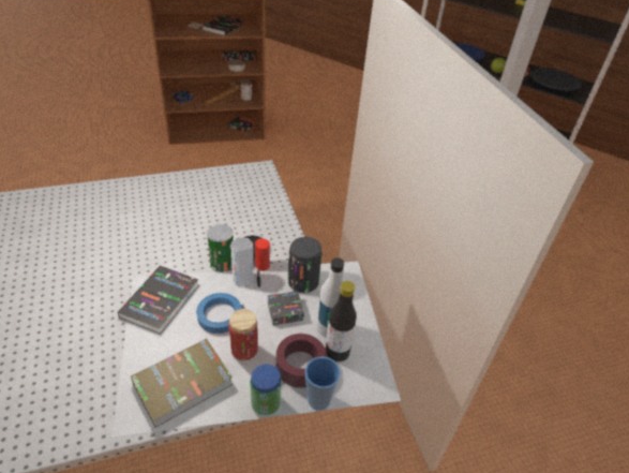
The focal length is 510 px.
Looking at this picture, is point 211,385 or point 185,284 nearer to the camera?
point 211,385

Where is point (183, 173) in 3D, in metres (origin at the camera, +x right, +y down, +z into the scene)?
(-0.428, -0.207, 1.692)

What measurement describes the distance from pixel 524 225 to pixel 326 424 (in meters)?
1.066

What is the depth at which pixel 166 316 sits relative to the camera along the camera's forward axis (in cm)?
123.8

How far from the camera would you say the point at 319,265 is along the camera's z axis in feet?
4.271

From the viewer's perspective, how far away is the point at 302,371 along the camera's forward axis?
3.675 ft

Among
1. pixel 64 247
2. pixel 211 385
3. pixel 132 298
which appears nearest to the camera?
pixel 211 385

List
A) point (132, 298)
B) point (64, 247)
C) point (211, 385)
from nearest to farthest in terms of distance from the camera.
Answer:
point (211, 385) → point (132, 298) → point (64, 247)

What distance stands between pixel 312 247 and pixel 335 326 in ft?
0.796

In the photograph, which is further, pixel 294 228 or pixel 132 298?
pixel 294 228

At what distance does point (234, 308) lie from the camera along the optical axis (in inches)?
50.57

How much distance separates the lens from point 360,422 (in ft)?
5.832

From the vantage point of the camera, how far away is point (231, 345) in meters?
1.162

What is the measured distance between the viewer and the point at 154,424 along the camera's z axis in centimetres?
105.6

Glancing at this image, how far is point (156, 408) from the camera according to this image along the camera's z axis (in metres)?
1.059

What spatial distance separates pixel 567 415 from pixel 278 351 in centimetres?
126.6

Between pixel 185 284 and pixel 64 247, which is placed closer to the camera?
pixel 185 284

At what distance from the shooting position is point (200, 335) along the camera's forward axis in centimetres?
123.1

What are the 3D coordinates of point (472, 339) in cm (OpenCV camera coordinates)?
(39.4, 25.7, 128.3)

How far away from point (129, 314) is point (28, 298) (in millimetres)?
267

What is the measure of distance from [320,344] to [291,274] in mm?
216

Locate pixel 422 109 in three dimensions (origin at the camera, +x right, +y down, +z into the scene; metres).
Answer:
(0.283, -0.331, 1.336)

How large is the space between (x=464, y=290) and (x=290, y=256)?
441 millimetres
